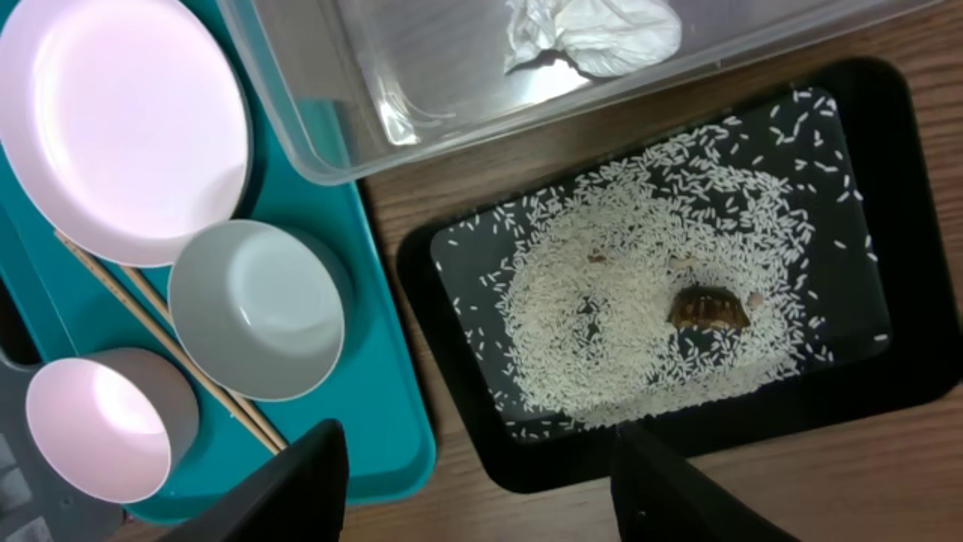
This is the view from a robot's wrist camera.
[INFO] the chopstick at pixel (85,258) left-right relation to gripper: left
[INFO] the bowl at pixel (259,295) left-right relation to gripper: left
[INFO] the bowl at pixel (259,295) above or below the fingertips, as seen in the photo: above
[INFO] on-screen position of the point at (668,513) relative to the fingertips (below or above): below
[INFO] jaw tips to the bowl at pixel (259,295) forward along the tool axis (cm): 23.7
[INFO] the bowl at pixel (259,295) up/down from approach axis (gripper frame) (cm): 9.1 down
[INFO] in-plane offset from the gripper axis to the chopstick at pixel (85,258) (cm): 29.7 to the left, 7.2 down
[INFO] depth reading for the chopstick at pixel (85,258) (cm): 36.4
